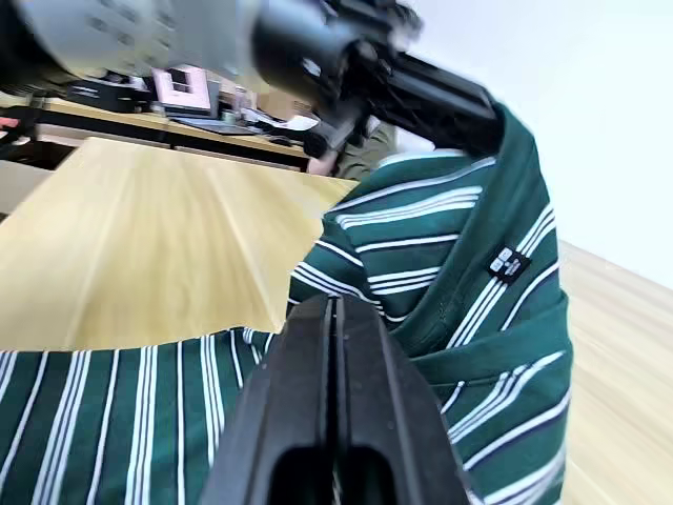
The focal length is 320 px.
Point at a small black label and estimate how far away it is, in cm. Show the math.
Location: (508, 262)
Edges: (497, 278), (519, 252)
Size in pixels = √((519 − 497)² + (278 − 252)²) = 34 px
True size ≈ 1.5 cm
Depth = focal length × true size / size in pixels = 320 × 1.5 / 34 = 14.1 cm
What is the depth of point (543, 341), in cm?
13.2
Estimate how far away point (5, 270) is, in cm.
25.7
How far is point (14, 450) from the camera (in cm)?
14.8
